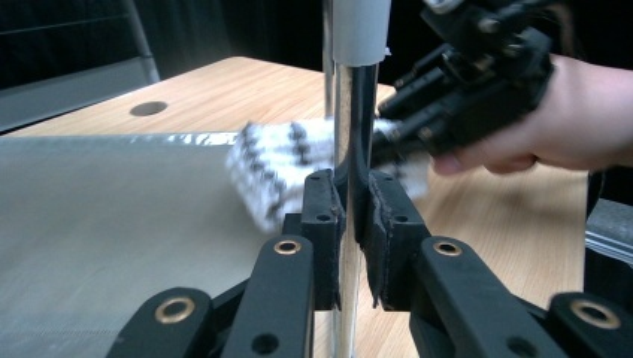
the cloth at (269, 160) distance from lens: 219 mm.
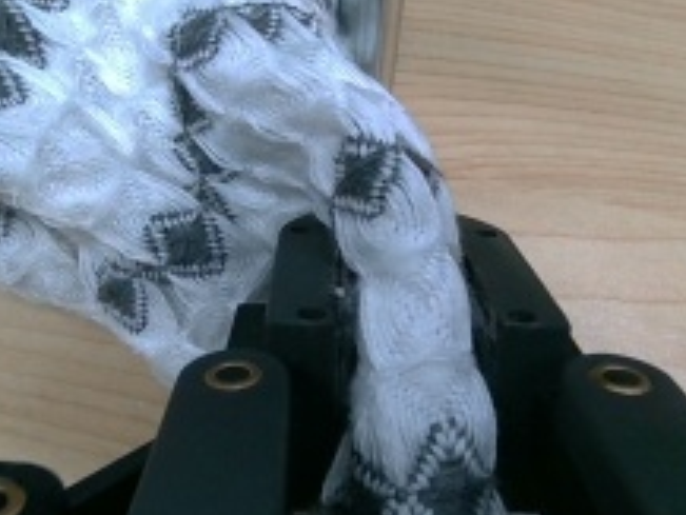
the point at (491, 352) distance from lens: 81 mm.
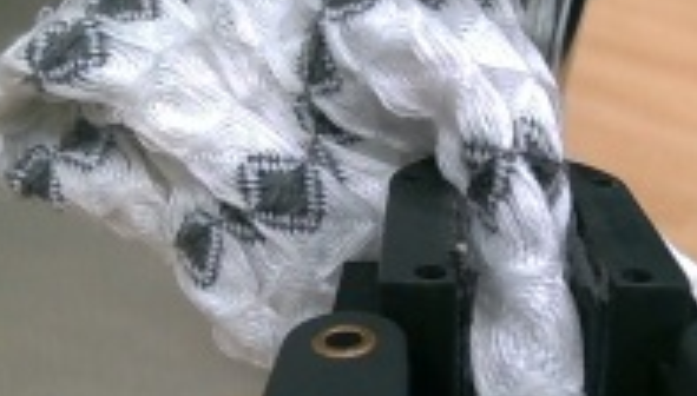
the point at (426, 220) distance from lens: 87 mm.
